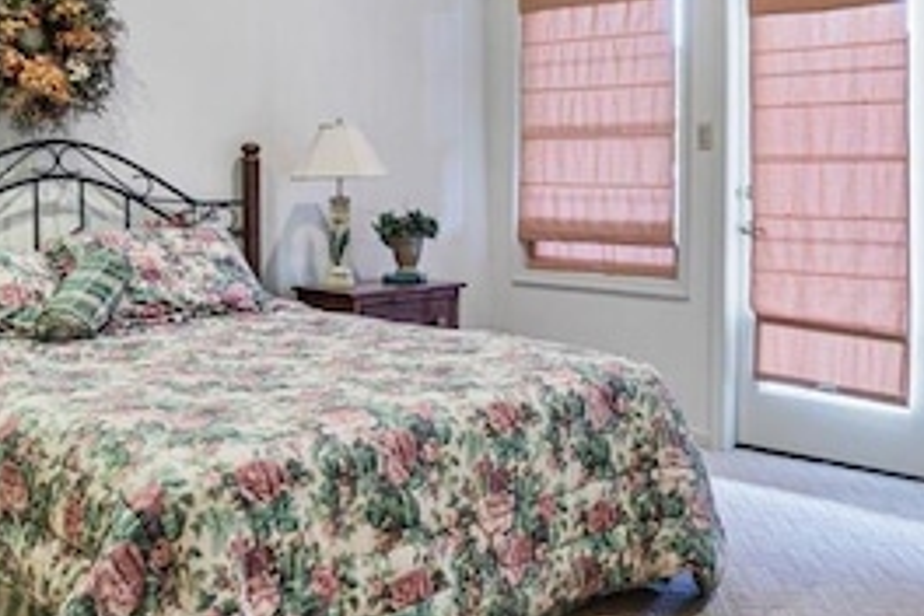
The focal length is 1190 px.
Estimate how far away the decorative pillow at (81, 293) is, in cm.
367.4
